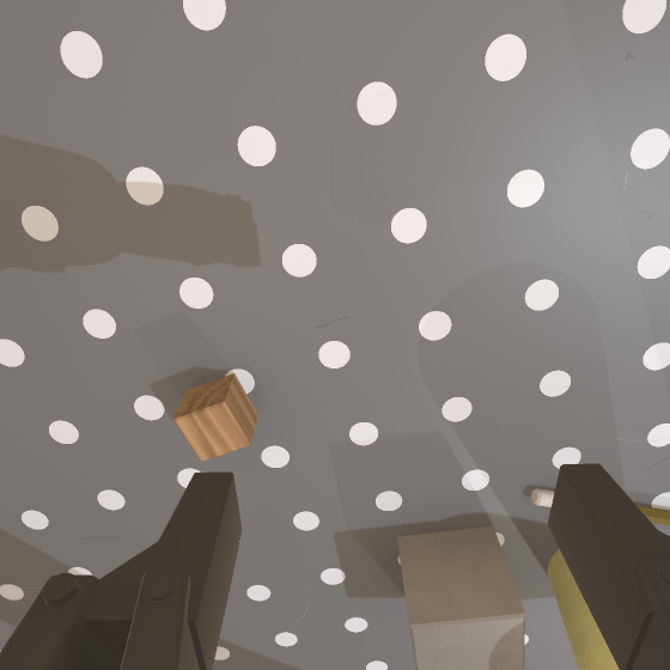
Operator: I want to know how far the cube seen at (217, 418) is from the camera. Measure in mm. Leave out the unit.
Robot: 204
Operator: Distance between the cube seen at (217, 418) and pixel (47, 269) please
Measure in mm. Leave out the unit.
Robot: 91
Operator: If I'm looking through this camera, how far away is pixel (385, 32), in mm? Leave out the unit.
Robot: 165
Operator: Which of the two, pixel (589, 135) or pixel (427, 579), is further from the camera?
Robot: pixel (427, 579)
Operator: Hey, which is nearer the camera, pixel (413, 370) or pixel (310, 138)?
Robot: pixel (310, 138)
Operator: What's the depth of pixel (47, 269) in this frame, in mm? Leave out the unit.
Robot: 201
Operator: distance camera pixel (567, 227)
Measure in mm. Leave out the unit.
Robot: 194
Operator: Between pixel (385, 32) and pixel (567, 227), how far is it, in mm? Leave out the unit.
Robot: 99
